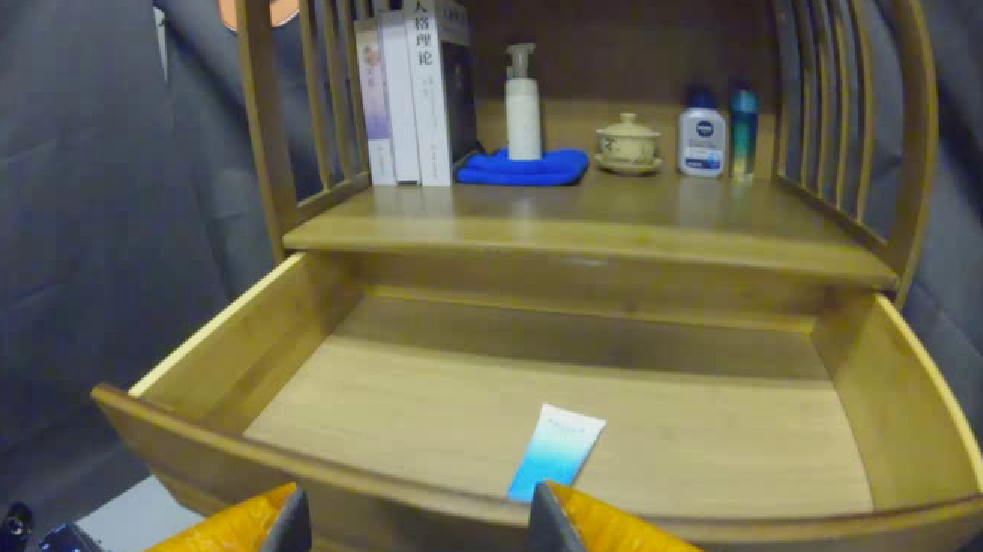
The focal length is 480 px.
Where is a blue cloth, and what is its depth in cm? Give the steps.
Position in the image: (559, 170)
Edges: (462, 167), (586, 167)
Apparent size = 586 - 462 = 124 px
Real size ≈ 14.6 cm
Depth = focal length * real size / apparent size = 480 * 14.6 / 124 = 56.5 cm
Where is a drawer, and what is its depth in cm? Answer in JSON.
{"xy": [365, 380], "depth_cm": 40.4}
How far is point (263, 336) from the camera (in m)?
0.371
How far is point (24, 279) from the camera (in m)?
0.741
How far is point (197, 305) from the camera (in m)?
1.197
